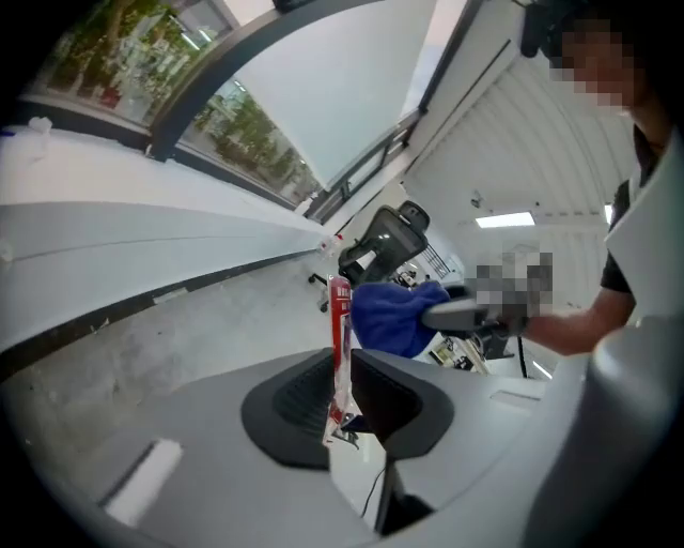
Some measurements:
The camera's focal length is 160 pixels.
**Question:** How far does the camera sit from the surface at (x=258, y=207)?
**Answer:** 74.3cm

**Question:** How much distance separates the camera from the surface at (x=305, y=244)?
**Answer:** 171.2cm

**Question:** Which is nearer to us in this shot, the surface at (x=246, y=143) or the surface at (x=229, y=368)?
**Answer:** the surface at (x=229, y=368)

**Question:** Which is nearer to us in this shot, the surface at (x=190, y=283) or the surface at (x=376, y=168)?
**Answer:** the surface at (x=190, y=283)

**Question:** how far away is the surface at (x=197, y=305) from the camera in this shot
**Answer:** 52.2cm

